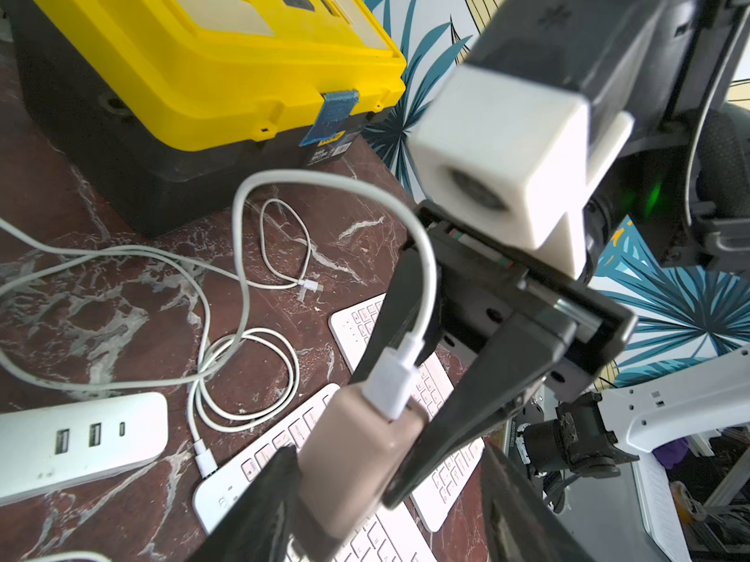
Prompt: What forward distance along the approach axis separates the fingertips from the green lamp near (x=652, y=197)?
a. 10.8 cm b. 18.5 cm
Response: a.

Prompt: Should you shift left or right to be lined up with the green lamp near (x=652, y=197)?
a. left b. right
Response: b.

